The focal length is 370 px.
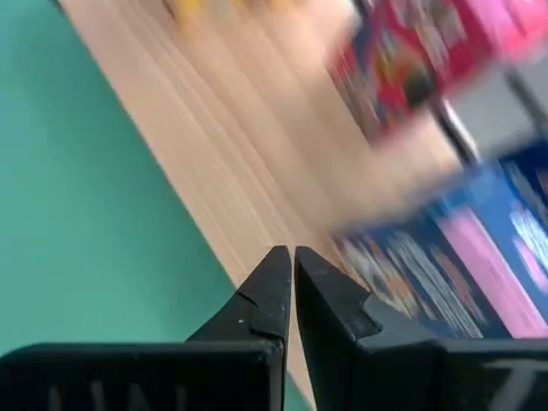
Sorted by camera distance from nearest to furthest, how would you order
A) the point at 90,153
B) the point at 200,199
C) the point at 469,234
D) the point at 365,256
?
1. the point at 469,234
2. the point at 365,256
3. the point at 200,199
4. the point at 90,153

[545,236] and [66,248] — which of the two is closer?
[545,236]

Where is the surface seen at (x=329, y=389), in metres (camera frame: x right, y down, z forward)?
(0.011, 0.036, 0.073)

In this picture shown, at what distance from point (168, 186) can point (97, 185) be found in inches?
2.03

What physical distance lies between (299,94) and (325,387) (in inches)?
9.03

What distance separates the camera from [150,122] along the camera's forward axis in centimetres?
24.8

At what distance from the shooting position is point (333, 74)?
0.273 meters

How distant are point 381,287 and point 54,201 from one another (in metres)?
0.232

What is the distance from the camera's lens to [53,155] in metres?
0.272

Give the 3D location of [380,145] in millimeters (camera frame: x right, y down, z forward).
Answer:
(78, -44, 276)

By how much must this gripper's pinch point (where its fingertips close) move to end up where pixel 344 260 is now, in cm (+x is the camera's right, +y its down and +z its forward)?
(3.7, 1.7, 12.8)

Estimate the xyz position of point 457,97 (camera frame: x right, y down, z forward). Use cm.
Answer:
(9.4, -5.5, 19.2)

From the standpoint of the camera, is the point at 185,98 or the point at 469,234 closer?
the point at 469,234

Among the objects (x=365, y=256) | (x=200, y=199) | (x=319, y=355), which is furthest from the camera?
(x=200, y=199)

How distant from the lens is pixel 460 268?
0.461 ft

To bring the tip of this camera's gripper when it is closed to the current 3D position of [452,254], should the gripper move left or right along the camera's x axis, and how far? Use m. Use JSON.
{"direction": "right", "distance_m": 0.059}

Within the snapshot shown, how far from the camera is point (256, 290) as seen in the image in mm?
77

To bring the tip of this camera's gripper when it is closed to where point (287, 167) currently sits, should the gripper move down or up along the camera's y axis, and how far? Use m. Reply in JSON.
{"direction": "up", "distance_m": 0.044}

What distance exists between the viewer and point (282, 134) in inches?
10.38

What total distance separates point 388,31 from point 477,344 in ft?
0.682

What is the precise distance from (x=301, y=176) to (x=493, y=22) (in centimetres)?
13.8

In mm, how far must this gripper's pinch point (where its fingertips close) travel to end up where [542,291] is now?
95

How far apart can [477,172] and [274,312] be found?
117mm

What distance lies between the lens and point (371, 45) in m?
0.225

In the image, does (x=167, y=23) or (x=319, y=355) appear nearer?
(x=319, y=355)

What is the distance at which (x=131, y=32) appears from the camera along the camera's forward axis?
0.842 ft

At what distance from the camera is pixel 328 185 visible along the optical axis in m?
0.263
